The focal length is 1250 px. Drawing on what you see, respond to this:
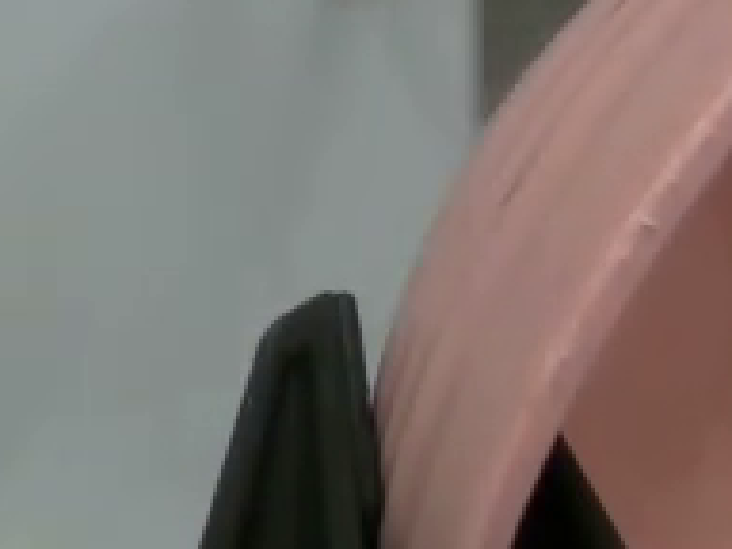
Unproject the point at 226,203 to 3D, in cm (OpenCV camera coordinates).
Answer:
(-3.2, -1.6, 29.6)

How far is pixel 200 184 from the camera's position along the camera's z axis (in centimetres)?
28.8

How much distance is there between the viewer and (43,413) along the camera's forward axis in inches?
11.24

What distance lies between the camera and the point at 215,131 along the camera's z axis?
28.3 centimetres

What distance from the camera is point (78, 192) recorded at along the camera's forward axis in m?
0.264

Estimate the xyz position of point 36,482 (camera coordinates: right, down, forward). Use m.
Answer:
(-0.079, 0.050, 0.295)

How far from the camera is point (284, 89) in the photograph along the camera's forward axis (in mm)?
292

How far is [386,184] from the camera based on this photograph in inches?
13.11

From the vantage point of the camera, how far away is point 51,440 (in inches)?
11.46

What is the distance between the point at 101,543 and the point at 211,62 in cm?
12.9

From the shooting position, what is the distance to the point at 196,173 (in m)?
0.285

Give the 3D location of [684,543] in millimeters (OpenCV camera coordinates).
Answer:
(40, 34, 158)

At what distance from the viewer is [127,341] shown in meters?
0.294
